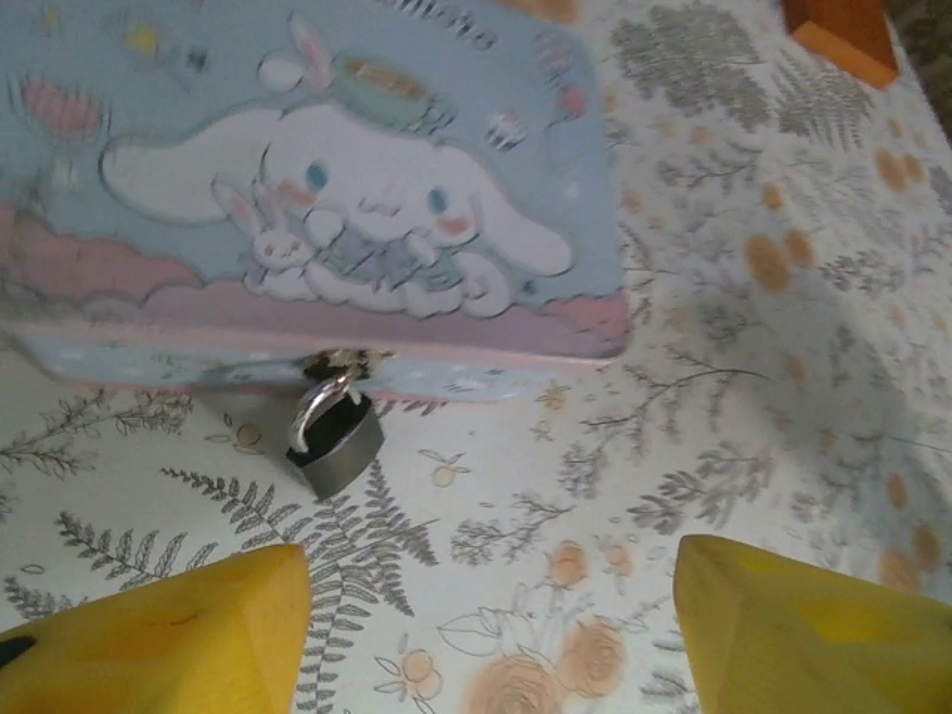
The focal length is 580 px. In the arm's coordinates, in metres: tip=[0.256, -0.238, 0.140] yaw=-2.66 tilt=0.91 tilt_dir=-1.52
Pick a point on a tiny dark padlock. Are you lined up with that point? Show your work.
Tiny dark padlock: pixel (335, 438)
Where the gripper would land, going straight down: (322, 571)
Offset right in the picture: about -0.005 m, ignoring height (the point only appears right of the landing spot because of the viewpoint)
Offset up in the picture: about 0.040 m
Picture right, in the arm's axes = (cos(yaw), sin(yaw)) = (cos(-2.66), sin(-2.66)) = (-0.886, -0.463)
Picture up, in the arm's axes = (-sin(yaw), cos(yaw)) = (0.463, -0.886)
Move = offset right * picture right + offset up * picture up = -0.005 * (-0.886, -0.463) + 0.040 * (0.463, -0.886) = (0.023, -0.033) m
Goal = tip + move = (0.256, -0.238) + (0.023, -0.033) = (0.279, -0.271) m
Distance to move = sqrt(0.023^2 + (-0.033)^2) = 0.040 m
Lined up (within 0.02 m)? 0.040 >= 0.02, so no
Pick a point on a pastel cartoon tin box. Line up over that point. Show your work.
Pastel cartoon tin box: pixel (359, 195)
Where the gripper would land, going straight down: (322, 571)
Offset right in the picture: about -0.015 m, ignoring height (the point only appears right of the landing spot because of the viewpoint)
Offset up in the picture: about 0.096 m
Picture right, in the arm's axes = (cos(yaw), sin(yaw)) = (cos(-2.66), sin(-2.66)) = (-0.886, -0.463)
Picture up, in the arm's axes = (-sin(yaw), cos(yaw)) = (0.463, -0.886)
Move = offset right * picture right + offset up * picture up = -0.015 * (-0.886, -0.463) + 0.096 * (0.463, -0.886) = (0.058, -0.078) m
Goal = tip + move = (0.256, -0.238) + (0.058, -0.078) = (0.314, -0.316) m
Distance to move = sqrt(0.058^2 + (-0.078)^2) = 0.097 m
Lined up to begin with (within 0.02 m)? 0.097 >= 0.02, so no
